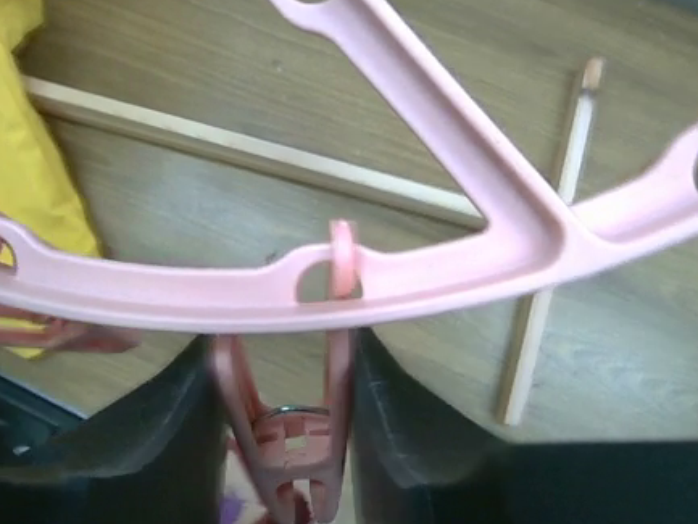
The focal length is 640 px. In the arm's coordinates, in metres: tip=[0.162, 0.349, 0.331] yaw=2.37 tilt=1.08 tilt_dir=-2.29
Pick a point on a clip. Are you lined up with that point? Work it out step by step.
Clip: at (265, 431)
Going straight down, the gripper lands at: (287, 337)
Gap right in the picture ~ -0.002 m
Gap up in the picture ~ -0.020 m
Picture right, in the arm's axes = (cos(yaw), sin(yaw)) = (cos(2.37), sin(2.37)) = (-0.717, 0.697)
Picture up, in the arm's axes = (-sin(yaw), cos(yaw)) = (-0.697, -0.717)
Move = gap right * picture right + gap up * picture up = -0.002 * (-0.717, 0.697) + (-0.020) * (-0.697, -0.717) = (0.015, 0.013) m
Goal = tip + move = (0.162, 0.349) + (0.015, 0.013) = (0.177, 0.362) m
Length of the move = sqrt(0.015**2 + 0.013**2) = 0.01985 m
Lined up (within 0.02 m)? 0.01985 < 0.02, so yes
